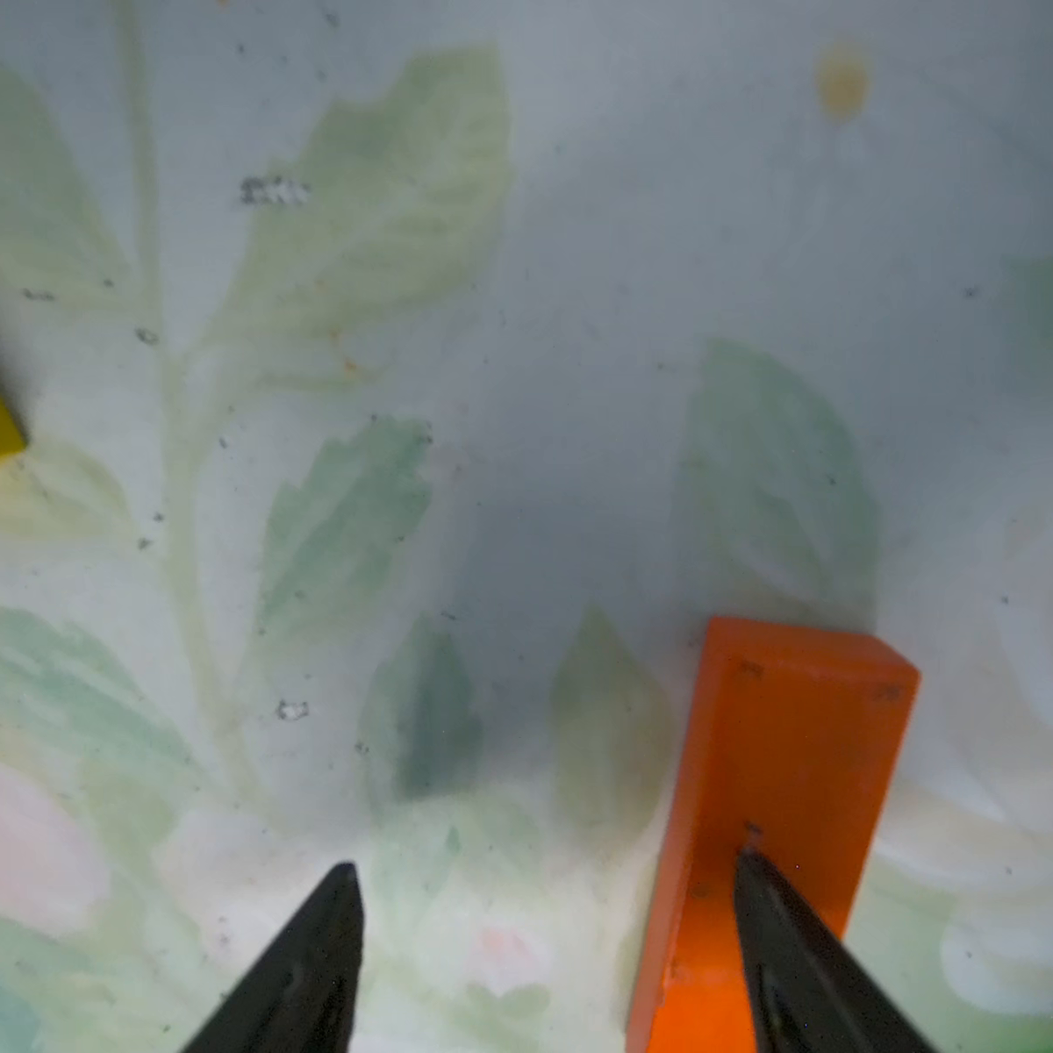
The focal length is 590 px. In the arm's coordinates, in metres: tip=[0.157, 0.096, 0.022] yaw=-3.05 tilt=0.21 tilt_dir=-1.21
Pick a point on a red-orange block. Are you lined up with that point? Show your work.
Red-orange block: at (776, 775)
Where the gripper would land: (536, 817)
Offset right in the image ≈ 0.037 m
Offset up in the image ≈ 0.019 m
Image right, in the arm's axes = (cos(yaw), sin(yaw)) = (cos(-3.05), sin(-3.05)) = (-0.996, -0.091)
Image up, in the arm's axes = (-sin(yaw), cos(yaw)) = (0.091, -0.996)
Move = offset right × image right + offset up × image up = 0.037 × (-0.996, -0.091) + 0.019 × (0.091, -0.996) = (-0.035, -0.022) m
Goal = tip + move = (0.157, 0.096) + (-0.035, -0.022) = (0.122, 0.074) m
Distance to move = √((-0.035)² + (-0.022)²) = 0.041 m
Lined up (within 0.02 m)? 0.041 ≥ 0.02, so no
